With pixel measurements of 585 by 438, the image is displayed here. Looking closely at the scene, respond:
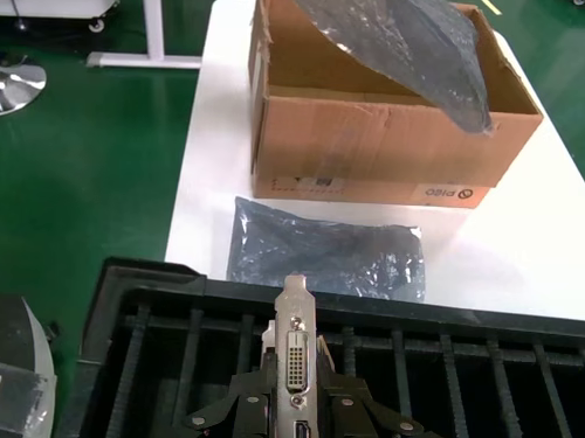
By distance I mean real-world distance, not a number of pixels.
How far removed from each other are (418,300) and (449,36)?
0.295m

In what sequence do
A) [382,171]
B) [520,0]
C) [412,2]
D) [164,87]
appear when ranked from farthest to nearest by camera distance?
[520,0] > [164,87] > [382,171] > [412,2]

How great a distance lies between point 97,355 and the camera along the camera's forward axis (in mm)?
298

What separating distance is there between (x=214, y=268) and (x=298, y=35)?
373mm

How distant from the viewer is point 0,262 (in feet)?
4.038

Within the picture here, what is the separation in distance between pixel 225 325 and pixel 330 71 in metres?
0.502

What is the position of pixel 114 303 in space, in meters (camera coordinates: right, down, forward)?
(-0.126, 0.060, 0.321)

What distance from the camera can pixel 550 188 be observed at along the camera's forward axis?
690mm

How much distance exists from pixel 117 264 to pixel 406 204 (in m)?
0.408

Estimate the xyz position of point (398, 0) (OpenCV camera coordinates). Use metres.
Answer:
(0.072, -0.149, 0.308)

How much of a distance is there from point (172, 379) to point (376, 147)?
327 millimetres

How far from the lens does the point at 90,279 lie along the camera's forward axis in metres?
1.244

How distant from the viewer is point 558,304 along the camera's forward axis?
0.569 m

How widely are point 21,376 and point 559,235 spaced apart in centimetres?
91.9

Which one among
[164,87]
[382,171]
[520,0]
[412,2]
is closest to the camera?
[412,2]

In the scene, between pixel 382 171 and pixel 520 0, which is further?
pixel 520 0

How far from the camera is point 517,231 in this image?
62.9 cm

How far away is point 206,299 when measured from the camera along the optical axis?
34.7 cm

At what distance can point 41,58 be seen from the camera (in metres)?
1.739

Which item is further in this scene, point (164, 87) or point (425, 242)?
point (164, 87)

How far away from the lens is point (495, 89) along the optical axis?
23.46 inches

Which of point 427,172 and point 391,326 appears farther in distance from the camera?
point 427,172

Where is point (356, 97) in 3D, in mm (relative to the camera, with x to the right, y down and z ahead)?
(105, -202, 756)
